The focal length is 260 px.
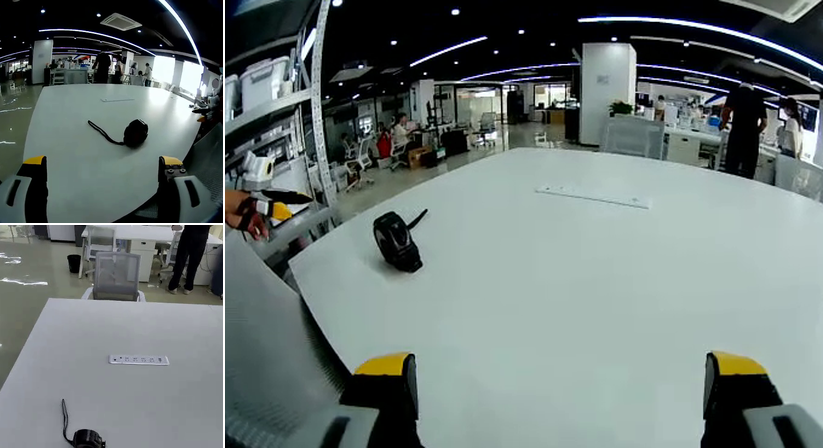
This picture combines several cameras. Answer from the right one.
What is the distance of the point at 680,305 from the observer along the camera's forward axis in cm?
27.2

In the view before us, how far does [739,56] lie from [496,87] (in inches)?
228.90

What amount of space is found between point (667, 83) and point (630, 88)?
166.2 centimetres

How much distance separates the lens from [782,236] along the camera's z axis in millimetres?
373

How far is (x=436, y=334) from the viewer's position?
27.2 cm

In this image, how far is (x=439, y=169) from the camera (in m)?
4.128

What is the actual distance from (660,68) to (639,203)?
6.773 metres

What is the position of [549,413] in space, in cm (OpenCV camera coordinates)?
(1.6, 16.5, 17.8)

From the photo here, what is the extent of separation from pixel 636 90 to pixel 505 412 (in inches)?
276.79

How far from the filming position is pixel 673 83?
5.084m

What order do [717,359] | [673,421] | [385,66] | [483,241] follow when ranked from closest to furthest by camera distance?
[717,359] → [673,421] → [483,241] → [385,66]

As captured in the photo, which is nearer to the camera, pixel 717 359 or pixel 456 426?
pixel 717 359

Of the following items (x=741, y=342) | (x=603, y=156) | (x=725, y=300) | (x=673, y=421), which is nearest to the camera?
(x=673, y=421)

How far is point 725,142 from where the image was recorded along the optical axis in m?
2.186

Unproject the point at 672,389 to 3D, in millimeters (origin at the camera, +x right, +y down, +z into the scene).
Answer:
(135, 158, 174)

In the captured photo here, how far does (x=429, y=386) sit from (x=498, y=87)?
6638mm

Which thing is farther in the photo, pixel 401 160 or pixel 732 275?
pixel 401 160

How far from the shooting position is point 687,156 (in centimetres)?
247.7

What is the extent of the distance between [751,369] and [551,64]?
673.2 cm

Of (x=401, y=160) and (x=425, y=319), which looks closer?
(x=425, y=319)

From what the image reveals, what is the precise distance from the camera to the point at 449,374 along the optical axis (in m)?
0.222

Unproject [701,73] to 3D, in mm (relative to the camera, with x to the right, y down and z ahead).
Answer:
(4233, -3946, 4452)

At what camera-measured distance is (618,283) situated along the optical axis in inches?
12.90
